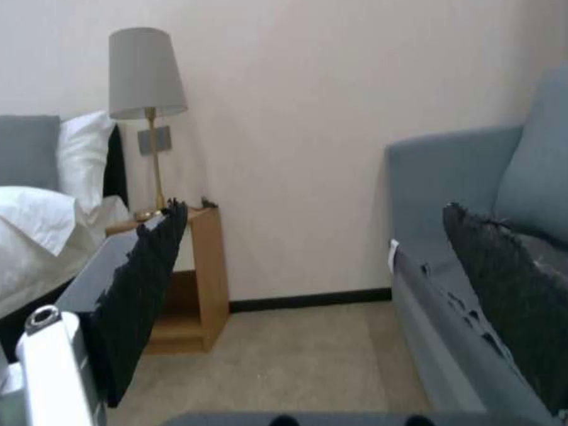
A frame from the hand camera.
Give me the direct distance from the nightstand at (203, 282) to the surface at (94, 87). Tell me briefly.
About 1.02 meters, straight-line.

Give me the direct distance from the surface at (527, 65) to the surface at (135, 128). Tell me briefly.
About 1.86 meters, straight-line.

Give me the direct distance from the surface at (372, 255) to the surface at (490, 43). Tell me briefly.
About 0.87 meters, straight-line.

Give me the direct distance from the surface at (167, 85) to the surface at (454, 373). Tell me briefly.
About 1.26 meters, straight-line.

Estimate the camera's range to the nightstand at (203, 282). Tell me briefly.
1.33 meters or so.

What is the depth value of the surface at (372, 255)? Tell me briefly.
1.49 meters, roughly.

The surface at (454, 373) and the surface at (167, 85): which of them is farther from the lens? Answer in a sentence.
The surface at (167, 85) is more distant.

